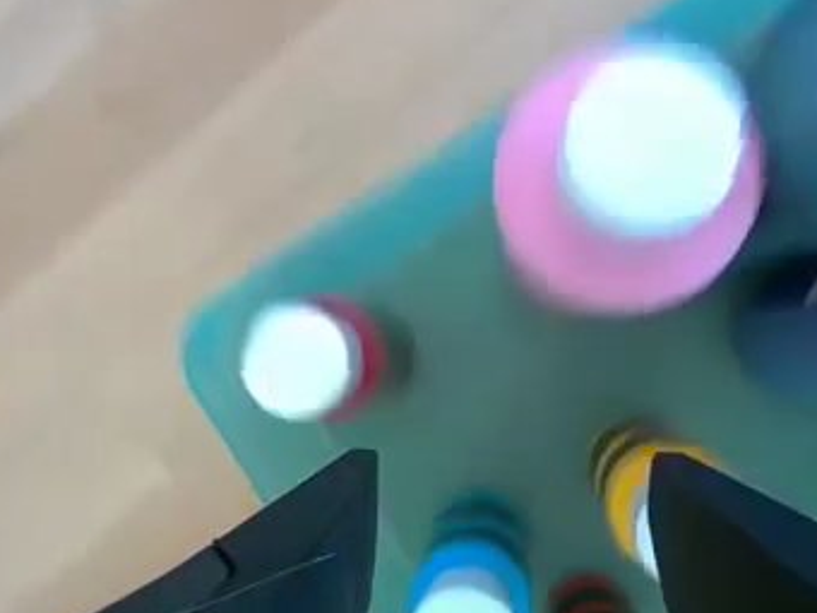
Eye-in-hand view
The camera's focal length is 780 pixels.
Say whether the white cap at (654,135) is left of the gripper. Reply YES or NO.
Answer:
NO.
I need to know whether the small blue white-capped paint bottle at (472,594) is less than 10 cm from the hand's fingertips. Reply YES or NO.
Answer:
YES.
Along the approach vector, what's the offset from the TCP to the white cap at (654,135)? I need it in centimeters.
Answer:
2.5
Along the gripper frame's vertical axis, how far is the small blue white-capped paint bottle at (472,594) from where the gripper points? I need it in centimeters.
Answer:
down 6.2
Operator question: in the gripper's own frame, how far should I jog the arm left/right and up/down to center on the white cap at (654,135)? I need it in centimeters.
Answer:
right 2.2, then up 4.6
